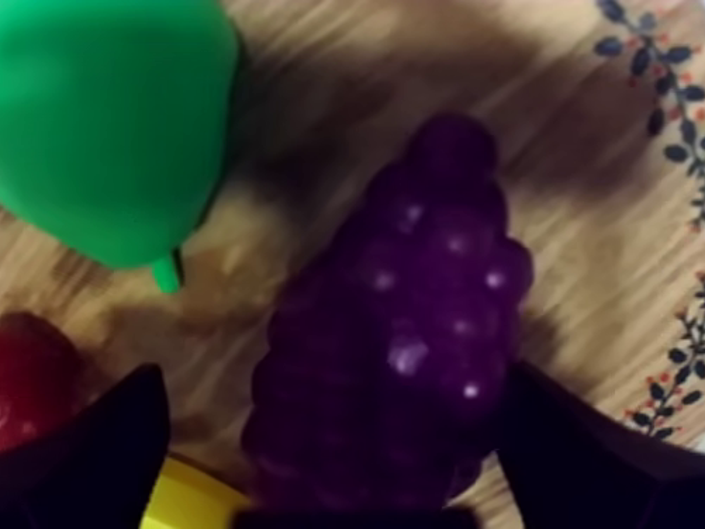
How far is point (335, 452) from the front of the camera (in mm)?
117

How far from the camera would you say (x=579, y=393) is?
165mm

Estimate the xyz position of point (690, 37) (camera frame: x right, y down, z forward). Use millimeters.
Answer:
(91, -60, 115)

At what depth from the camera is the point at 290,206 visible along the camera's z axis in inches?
5.96

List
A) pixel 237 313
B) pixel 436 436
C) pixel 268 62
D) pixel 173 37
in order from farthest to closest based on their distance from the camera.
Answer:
pixel 237 313
pixel 268 62
pixel 436 436
pixel 173 37

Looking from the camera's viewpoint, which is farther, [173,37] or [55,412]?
[55,412]

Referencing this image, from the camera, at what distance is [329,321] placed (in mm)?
117

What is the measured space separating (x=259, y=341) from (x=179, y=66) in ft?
0.326

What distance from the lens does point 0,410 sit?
0.451 feet

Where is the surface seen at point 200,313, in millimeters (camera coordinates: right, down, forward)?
(-48, 15, 167)

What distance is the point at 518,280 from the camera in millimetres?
119

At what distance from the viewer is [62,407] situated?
0.157m

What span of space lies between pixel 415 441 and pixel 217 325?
0.080 m

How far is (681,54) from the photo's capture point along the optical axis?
118 millimetres

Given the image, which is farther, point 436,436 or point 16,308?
point 16,308

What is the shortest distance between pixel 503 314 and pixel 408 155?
4.1 centimetres

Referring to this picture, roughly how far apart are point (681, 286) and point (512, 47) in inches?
3.45

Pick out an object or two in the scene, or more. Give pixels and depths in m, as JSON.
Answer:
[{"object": "round wooden board", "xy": [310, 85], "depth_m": 0.138}, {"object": "green pear", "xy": [90, 128], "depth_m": 0.086}, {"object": "small red fruit", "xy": [7, 384], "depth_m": 0.140}]
